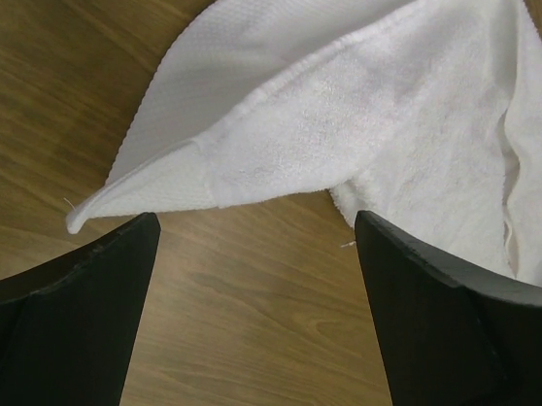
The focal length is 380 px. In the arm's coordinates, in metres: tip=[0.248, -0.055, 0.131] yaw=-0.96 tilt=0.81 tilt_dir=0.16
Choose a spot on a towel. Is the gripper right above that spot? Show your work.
Towel: pixel (380, 84)
Spot straight below the gripper: (203, 182)
Error right in the image ≈ 0.132 m
Error up in the image ≈ 0.055 m
Image right, in the arm's axes = (cos(yaw), sin(yaw)) = (cos(-0.96), sin(-0.96)) = (0.574, -0.819)
Image up, in the arm's axes = (-sin(yaw), cos(yaw)) = (0.819, 0.574)
Move = error right * image right + error up * image up = 0.132 * (0.574, -0.819) + 0.055 * (0.819, 0.574) = (0.121, -0.077) m
Target = tip + move = (0.248, -0.055) + (0.121, -0.077) = (0.369, -0.132) m
Length of the move = sqrt(0.121^2 + (-0.077)^2) = 0.143 m
Lined up (within 0.02 m)? 0.143 >= 0.02, so no
